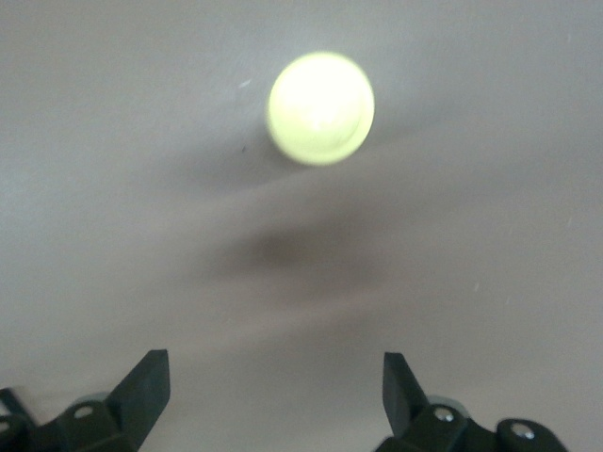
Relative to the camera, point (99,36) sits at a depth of 26 cm.
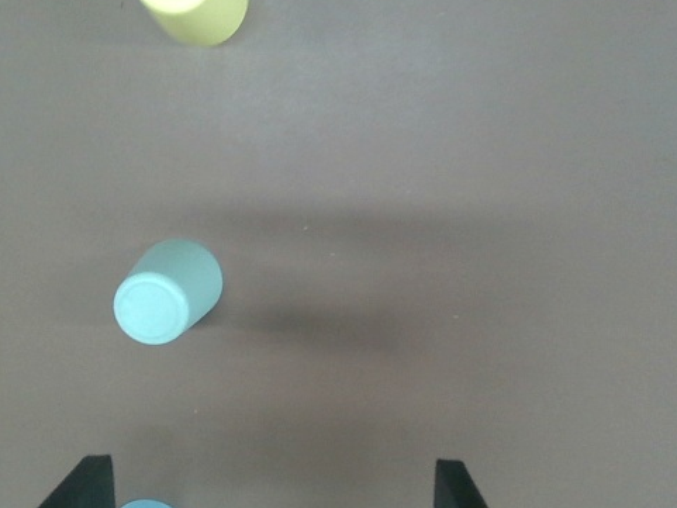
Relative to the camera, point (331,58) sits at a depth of 44 cm.
